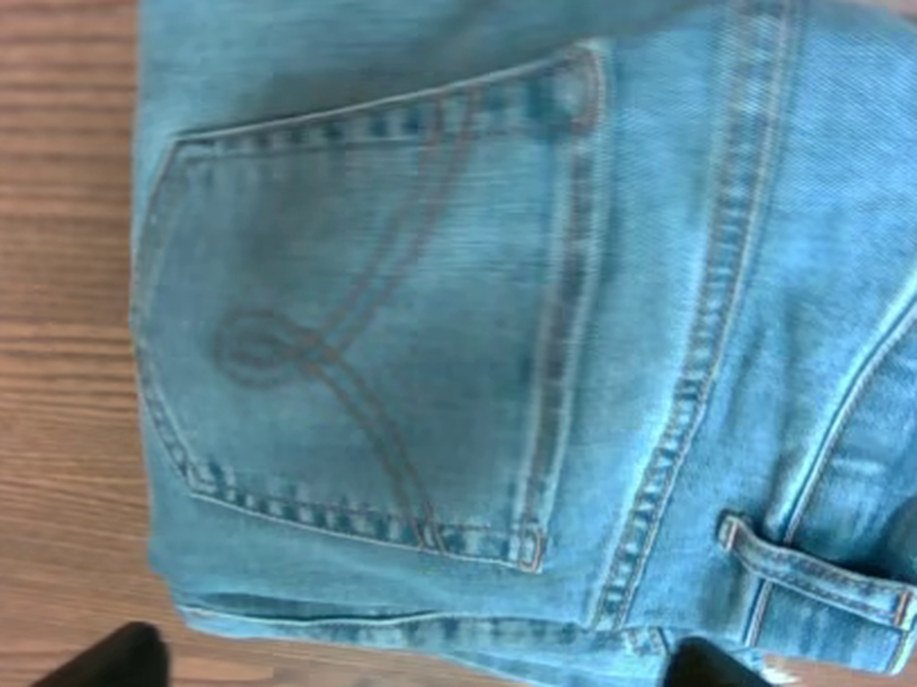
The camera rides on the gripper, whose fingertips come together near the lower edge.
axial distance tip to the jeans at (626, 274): 13.2 cm.
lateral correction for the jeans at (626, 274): Right.
